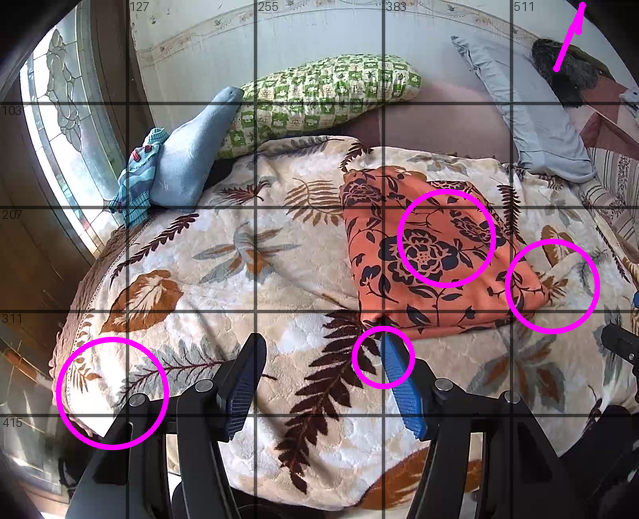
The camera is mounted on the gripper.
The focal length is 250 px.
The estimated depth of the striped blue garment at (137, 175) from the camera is 43cm.
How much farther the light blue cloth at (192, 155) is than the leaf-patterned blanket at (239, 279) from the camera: 13cm.
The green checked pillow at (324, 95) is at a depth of 52cm.
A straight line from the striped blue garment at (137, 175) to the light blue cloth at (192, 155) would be 14cm long.
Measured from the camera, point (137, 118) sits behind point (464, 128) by 15cm.
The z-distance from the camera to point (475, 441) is 17cm.
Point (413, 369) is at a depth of 8cm.
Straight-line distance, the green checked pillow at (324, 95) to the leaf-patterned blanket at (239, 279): 51cm.
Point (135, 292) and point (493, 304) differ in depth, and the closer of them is point (493, 304).
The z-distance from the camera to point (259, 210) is 48cm.
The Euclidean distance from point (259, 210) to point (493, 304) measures 43cm.
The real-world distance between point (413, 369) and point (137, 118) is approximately 130cm.
